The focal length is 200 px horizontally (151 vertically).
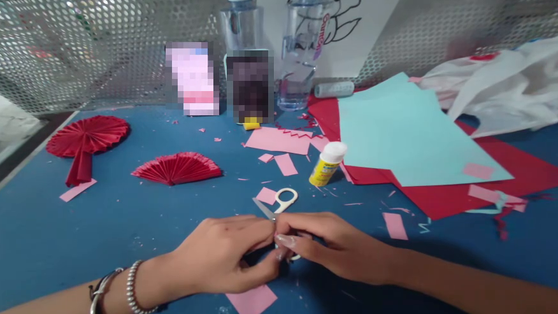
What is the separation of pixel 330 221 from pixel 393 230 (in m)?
0.11

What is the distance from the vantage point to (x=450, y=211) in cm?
27.8

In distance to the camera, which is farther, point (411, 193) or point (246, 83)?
point (246, 83)

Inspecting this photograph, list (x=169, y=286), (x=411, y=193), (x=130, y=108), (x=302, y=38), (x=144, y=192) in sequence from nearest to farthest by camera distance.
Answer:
(x=169, y=286), (x=144, y=192), (x=411, y=193), (x=302, y=38), (x=130, y=108)

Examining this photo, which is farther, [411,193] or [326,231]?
[411,193]

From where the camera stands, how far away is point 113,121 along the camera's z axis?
0.36 meters

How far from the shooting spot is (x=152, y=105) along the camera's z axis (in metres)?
0.44

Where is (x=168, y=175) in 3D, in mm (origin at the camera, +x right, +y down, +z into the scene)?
(-163, 35, 270)

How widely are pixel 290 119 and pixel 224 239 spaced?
319mm

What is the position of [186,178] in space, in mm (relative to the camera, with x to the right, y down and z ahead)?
(-137, 43, 276)

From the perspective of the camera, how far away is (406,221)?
264 millimetres

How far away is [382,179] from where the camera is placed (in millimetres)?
305

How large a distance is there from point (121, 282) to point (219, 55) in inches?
16.93

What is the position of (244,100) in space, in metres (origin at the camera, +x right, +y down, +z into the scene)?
(-0.063, -0.134, 0.355)

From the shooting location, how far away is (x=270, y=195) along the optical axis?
10.70 inches

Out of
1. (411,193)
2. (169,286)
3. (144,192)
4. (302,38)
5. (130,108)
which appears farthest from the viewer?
(130,108)

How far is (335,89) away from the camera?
44.5cm

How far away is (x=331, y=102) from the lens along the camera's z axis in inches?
17.93

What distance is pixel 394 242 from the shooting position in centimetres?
24.3

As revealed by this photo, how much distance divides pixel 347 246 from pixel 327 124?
0.29 m

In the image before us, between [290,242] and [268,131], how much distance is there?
26.3cm

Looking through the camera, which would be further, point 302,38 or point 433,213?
point 302,38

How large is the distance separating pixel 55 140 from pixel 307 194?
1.569ft
